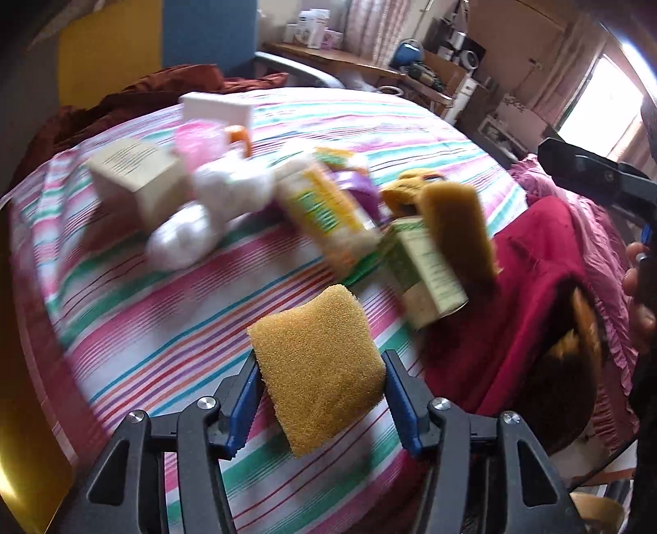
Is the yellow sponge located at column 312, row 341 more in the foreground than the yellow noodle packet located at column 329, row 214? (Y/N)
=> Y.
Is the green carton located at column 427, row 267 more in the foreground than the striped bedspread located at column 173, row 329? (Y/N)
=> N.
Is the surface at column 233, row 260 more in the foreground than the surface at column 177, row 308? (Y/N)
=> N.
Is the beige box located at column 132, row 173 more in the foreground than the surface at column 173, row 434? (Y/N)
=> N.
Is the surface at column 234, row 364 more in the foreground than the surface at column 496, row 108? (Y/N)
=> Y.
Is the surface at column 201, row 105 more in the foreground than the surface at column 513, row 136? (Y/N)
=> Y.
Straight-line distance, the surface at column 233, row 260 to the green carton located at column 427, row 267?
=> Around 0.141 metres.
